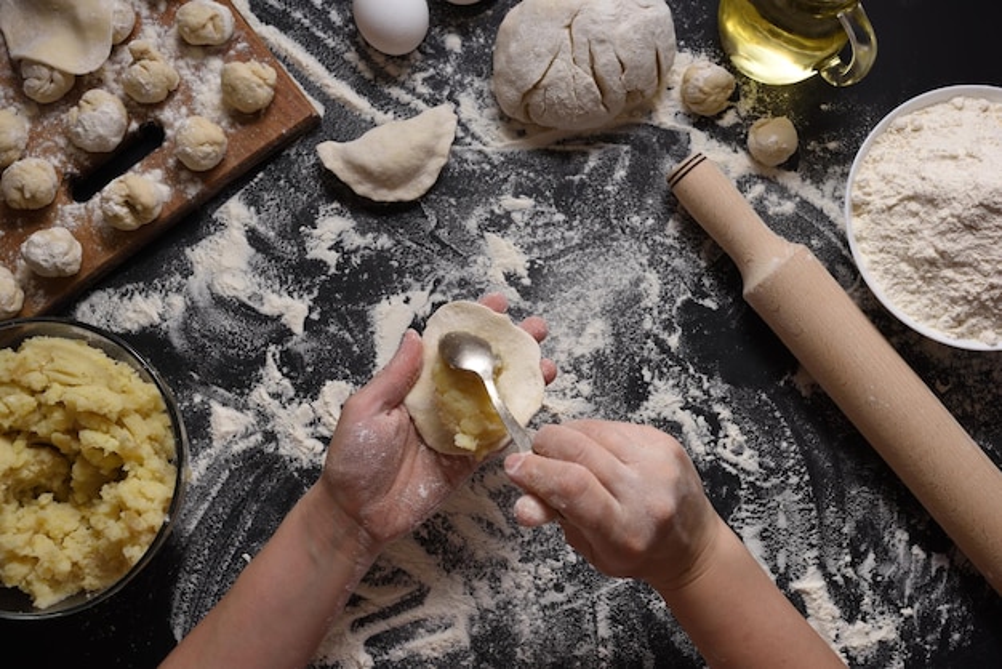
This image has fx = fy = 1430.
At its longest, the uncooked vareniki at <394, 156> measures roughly 0.08 m.
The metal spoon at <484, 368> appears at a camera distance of 0.79 m.
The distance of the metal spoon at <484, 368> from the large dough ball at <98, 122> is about 0.28 m.
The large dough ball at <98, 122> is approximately 0.04 m in width.
